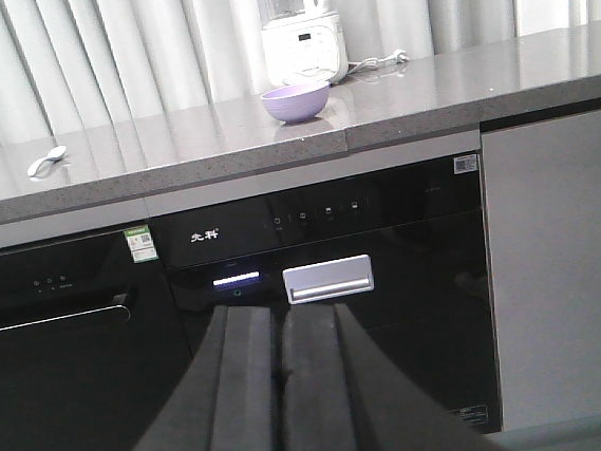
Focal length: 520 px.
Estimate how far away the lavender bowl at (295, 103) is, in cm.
97.3
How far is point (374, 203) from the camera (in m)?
0.936
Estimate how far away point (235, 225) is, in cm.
94.6
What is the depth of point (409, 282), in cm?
99.0
